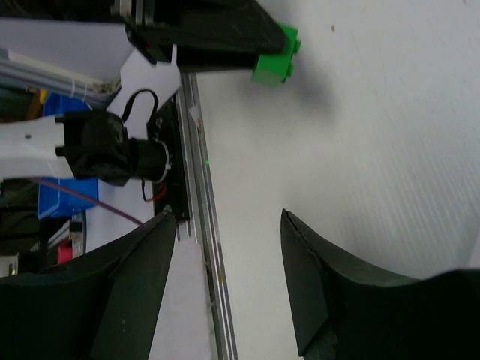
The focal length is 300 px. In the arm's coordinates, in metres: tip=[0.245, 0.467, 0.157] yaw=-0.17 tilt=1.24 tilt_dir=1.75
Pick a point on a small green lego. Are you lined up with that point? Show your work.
Small green lego: pixel (274, 69)
Spot straight below the gripper: (350, 229)
Error right in the picture ≈ 0.007 m (measured parallel to the ground, though from here the point appears left of the landing spot)
Error up in the picture ≈ 0.095 m
Picture right, in the arm's axes = (cos(yaw), sin(yaw)) = (cos(-0.17), sin(-0.17)) = (0.986, -0.169)
Picture up, in the arm's axes = (-sin(yaw), cos(yaw)) = (0.169, 0.986)
Move = error right × picture right + error up × picture up = 0.007 × (0.986, -0.169) + 0.095 × (0.169, 0.986) = (0.023, 0.092) m
New position = tip + move = (0.245, 0.467) + (0.023, 0.092) = (0.268, 0.559) m
Length of the move = √(0.023² + 0.092²) = 0.095 m
Lined up (within 0.02 m)? 0.095 ≥ 0.02, so no
